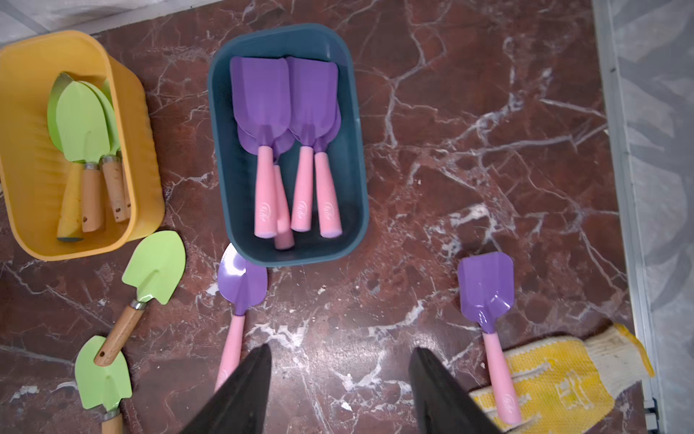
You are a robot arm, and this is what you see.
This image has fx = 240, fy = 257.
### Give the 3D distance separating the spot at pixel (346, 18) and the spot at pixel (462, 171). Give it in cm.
Around 24.8 centimeters

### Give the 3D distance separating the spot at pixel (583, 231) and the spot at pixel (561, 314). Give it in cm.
Around 10.8 centimeters

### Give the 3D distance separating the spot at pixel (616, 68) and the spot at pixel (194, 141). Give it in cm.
Around 56.9 centimeters

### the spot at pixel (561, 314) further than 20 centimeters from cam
Yes

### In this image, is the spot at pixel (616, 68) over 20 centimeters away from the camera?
Yes

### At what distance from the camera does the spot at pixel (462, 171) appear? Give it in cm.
Around 32.8 centimeters

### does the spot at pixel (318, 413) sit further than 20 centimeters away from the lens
Yes

